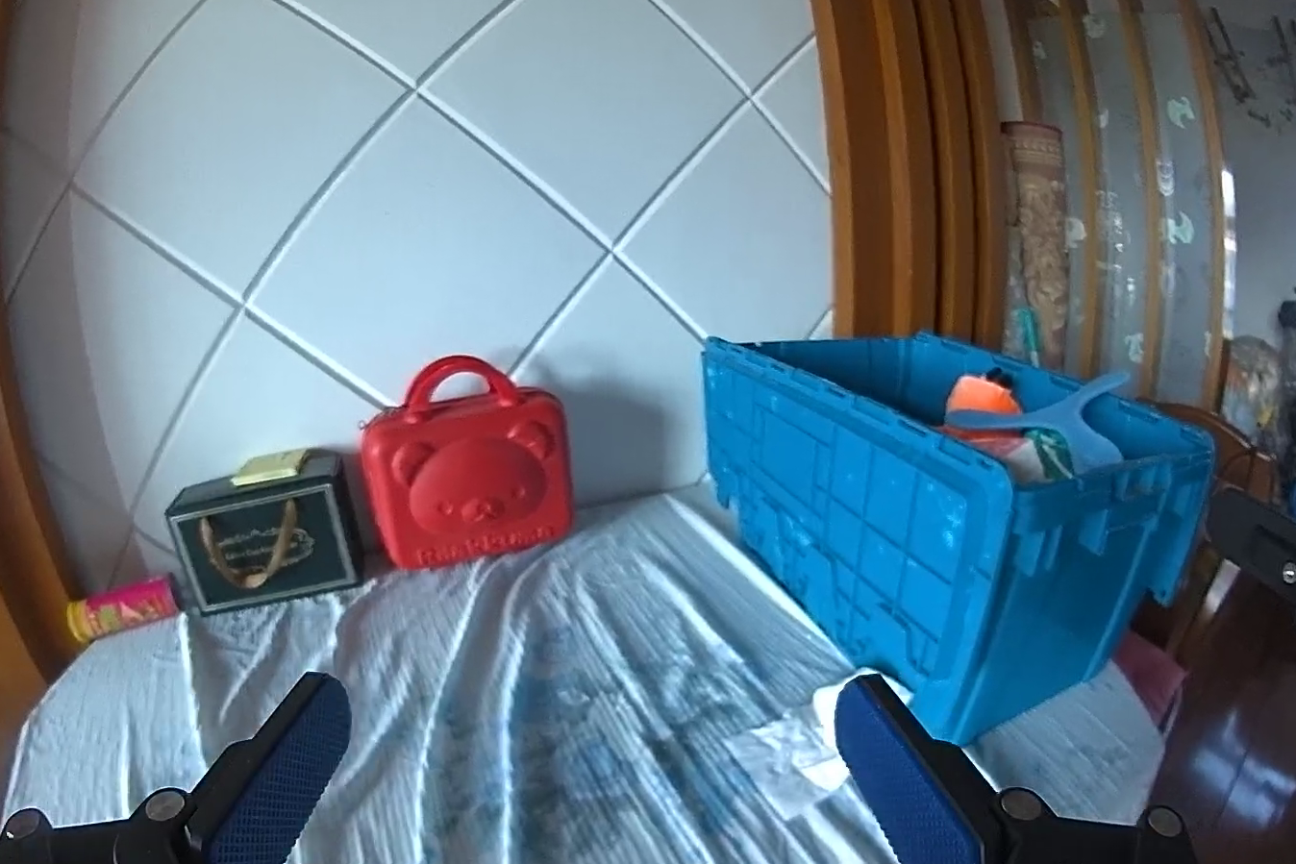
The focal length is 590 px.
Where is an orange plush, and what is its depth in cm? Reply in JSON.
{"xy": [982, 399], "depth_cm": 61.5}
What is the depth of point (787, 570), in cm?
61.1
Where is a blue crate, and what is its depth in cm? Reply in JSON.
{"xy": [943, 541], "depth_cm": 35.4}
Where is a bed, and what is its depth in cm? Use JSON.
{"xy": [510, 810], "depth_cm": 45.5}
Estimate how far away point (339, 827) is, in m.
0.43
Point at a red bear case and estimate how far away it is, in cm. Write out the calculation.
Pixel: (467, 483)
Edges: (364, 478), (567, 436)
Size in pixels = √((567 − 364)² + (478 − 436)²) = 207 px
Actual size ≈ 28.4 cm
Depth = focal length × actual size ÷ size in pixels = 590 × 28.4 ÷ 207 = 80.9 cm
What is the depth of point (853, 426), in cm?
45.5
